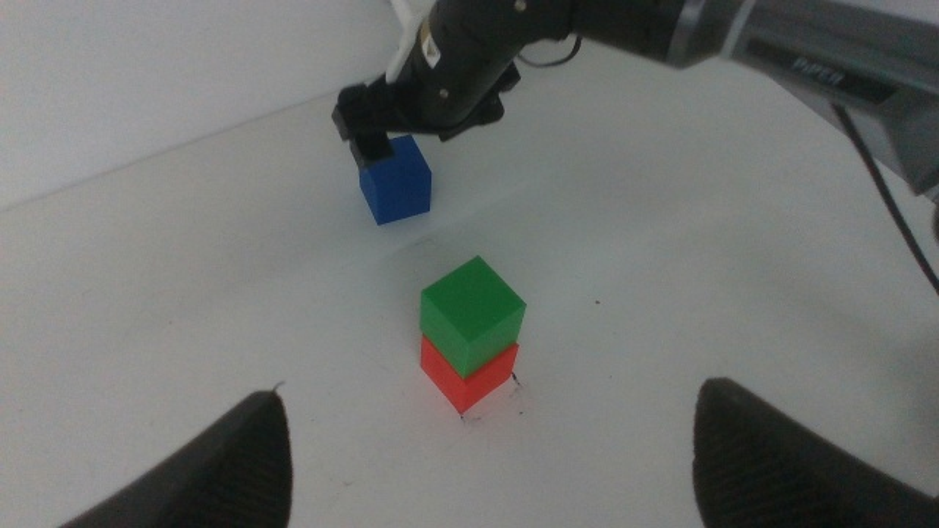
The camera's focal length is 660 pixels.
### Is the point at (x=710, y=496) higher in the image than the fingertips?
No.

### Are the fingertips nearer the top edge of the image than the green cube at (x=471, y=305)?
No.

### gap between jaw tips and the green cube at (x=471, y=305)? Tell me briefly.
Right now, the green cube at (x=471, y=305) is 307mm from the gripper tips.

